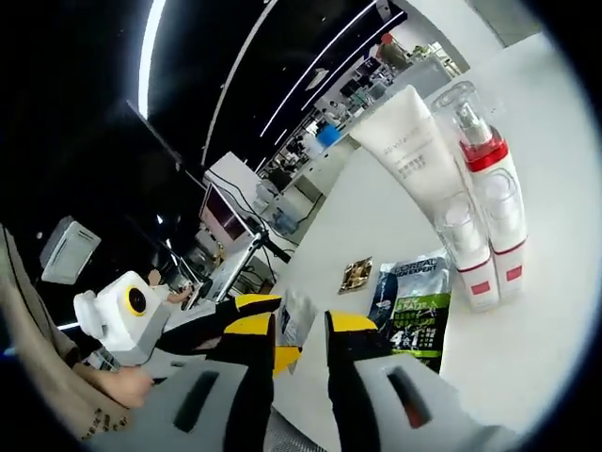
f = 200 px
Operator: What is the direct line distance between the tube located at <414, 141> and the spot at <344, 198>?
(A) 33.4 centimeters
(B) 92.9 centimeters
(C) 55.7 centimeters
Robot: (C) 55.7 centimeters
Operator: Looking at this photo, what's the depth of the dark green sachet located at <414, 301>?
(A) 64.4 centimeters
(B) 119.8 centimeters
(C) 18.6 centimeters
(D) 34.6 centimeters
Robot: (C) 18.6 centimeters
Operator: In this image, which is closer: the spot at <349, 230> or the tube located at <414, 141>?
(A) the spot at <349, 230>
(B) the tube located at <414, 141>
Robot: (B) the tube located at <414, 141>
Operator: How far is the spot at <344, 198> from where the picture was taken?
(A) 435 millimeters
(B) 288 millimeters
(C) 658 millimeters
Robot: (C) 658 millimeters
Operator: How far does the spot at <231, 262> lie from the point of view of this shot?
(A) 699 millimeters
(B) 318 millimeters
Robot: (A) 699 millimeters
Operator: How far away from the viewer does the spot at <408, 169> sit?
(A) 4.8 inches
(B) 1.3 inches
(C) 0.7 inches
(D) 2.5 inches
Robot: (A) 4.8 inches
